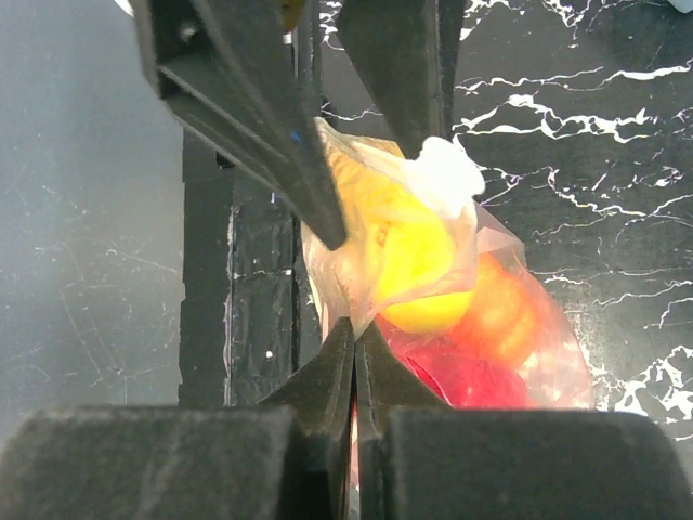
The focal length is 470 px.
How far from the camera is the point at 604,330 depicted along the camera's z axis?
35.1 centimetres

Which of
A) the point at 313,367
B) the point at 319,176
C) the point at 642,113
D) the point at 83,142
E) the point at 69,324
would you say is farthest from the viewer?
the point at 83,142

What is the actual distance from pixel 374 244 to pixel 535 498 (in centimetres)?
12.7

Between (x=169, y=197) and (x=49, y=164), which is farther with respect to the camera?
(x=49, y=164)

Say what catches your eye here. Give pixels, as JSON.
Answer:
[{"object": "zip-top bag", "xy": [444, 244]}]

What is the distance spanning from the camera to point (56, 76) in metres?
0.587

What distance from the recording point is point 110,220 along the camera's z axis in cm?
51.9

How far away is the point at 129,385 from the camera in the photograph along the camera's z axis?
1.554ft

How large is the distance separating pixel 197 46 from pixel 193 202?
0.367 meters

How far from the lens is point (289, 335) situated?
0.433m

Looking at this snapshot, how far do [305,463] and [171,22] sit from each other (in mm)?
122

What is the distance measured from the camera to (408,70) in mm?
158

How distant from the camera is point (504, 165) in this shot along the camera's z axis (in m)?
0.397

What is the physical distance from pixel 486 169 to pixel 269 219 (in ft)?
0.684

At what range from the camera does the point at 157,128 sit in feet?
1.712

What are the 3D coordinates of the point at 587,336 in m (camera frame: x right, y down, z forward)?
(0.186, 0.059, 0.353)

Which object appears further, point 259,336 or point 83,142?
point 83,142

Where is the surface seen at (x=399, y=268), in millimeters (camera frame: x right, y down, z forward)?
(17, 3, 153)
